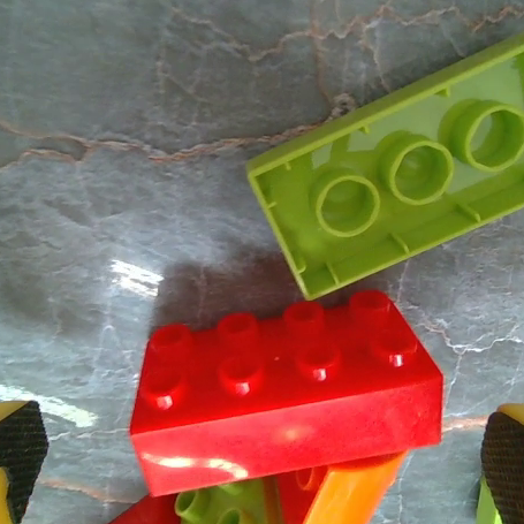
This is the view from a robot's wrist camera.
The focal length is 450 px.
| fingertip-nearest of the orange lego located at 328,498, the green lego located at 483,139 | orange lego |
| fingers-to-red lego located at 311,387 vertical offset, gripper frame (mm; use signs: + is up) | 9 |
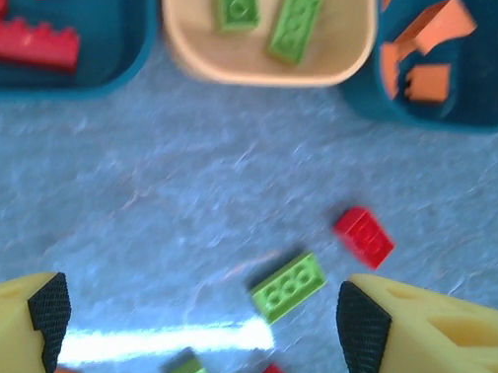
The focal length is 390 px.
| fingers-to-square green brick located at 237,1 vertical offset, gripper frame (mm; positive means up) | 43 |
